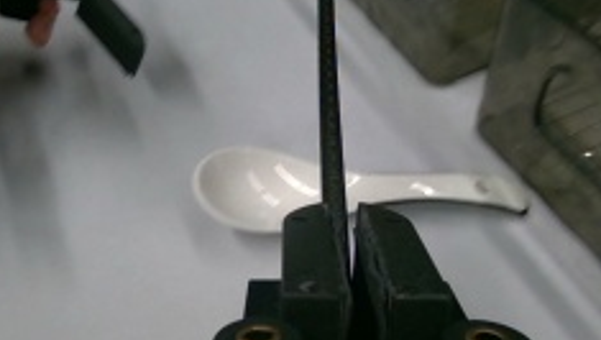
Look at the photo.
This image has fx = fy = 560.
Report the depth value at the white ceramic spoon at (282, 187). Reply in plain English.

The range from the camera to the white ceramic spoon at (282, 187) is 233 mm.

Report the depth value at the point at (528, 170). Reply in plain English.

The range from the camera to the point at (528, 170) is 230 mm.

Report the depth value at the point at (392, 103). Reply in plain English.

The range from the camera to the point at (392, 103) is 276 mm.

Report the depth value at the point at (425, 315). Reply in plain English.

The range from the camera to the point at (425, 315) is 70 mm.

Report the depth value at the point at (341, 8). Reply in plain English.

The range from the camera to the point at (341, 8) is 329 mm.

Report the depth value at the point at (361, 139). Reply in plain English.

The range from the camera to the point at (361, 139) is 262 mm.

Please tell me the depth of the point at (95, 52) as seen from the camera. Reply in plain English.

The distance from the camera to the point at (95, 52) is 324 mm.

How far from the camera would you say the point at (502, 47) is? Reply in plain English.

Relative to the camera, the point at (502, 47) sits at a depth of 217 mm.

